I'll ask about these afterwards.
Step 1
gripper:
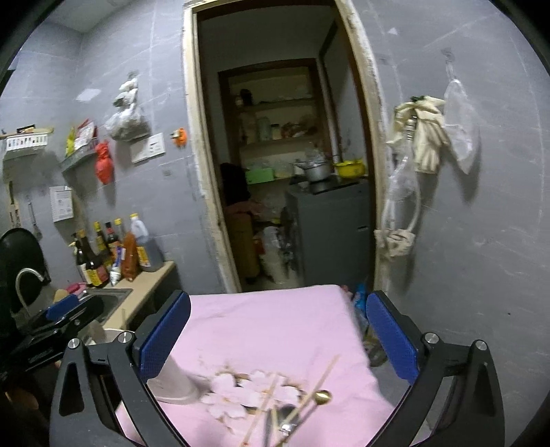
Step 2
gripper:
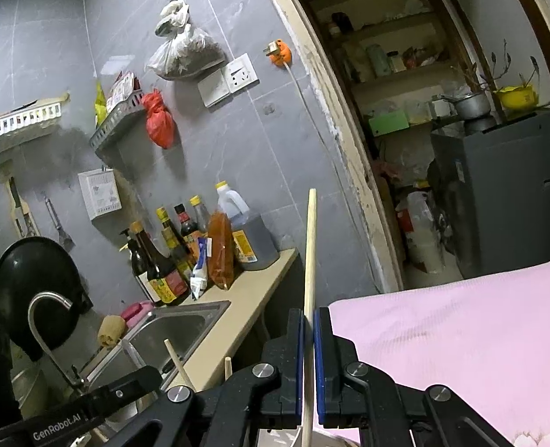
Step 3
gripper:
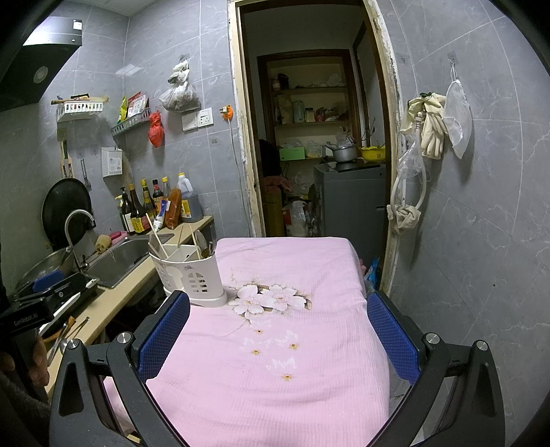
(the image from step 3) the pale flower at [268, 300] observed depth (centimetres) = 45.8
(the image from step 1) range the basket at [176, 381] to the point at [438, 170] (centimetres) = 88.7
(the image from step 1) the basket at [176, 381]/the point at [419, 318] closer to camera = basket at [176, 381]
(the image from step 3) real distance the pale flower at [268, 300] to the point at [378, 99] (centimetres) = 162.6
